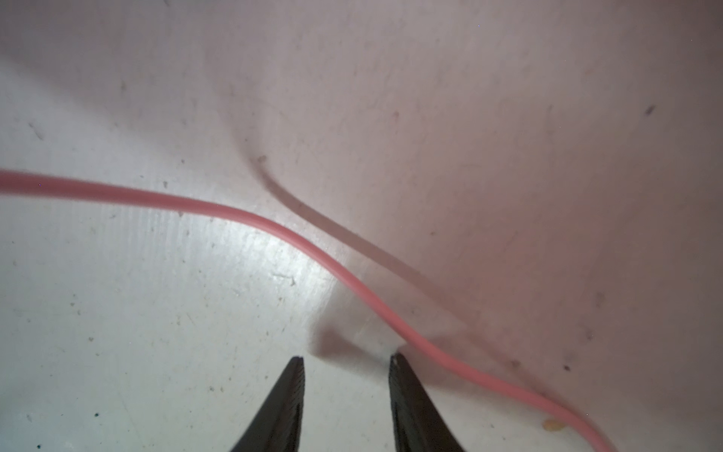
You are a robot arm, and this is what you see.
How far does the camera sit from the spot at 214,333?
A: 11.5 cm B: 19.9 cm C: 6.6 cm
A
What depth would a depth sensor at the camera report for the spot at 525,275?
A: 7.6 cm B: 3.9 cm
A
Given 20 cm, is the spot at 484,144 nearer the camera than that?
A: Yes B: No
A
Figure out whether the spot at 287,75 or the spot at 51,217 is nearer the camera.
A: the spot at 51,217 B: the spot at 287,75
B
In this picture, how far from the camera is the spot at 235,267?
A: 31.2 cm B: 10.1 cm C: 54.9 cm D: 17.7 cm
B
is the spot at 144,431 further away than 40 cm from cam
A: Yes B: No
B
